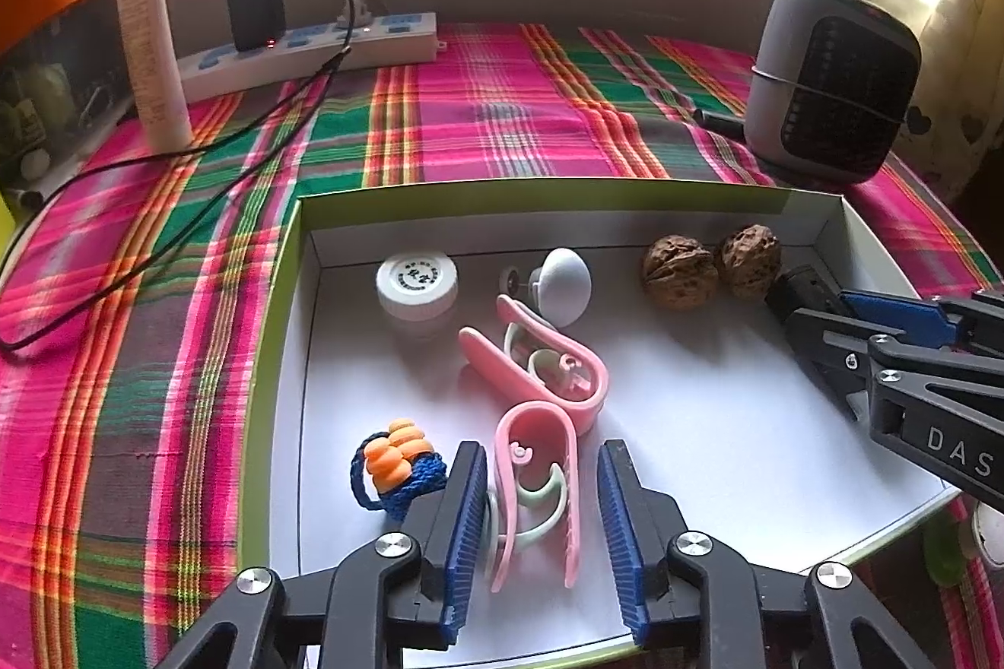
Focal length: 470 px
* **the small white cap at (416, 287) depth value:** 143 mm
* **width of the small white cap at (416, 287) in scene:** 26 mm
